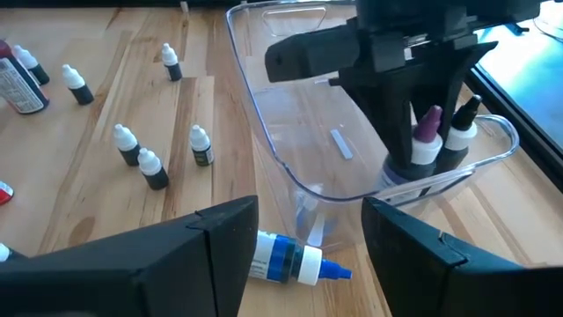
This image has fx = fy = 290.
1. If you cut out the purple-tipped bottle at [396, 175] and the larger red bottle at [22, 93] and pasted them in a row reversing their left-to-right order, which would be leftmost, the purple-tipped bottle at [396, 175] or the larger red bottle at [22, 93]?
The purple-tipped bottle.
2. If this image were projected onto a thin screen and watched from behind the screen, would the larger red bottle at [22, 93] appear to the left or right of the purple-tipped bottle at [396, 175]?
Right.
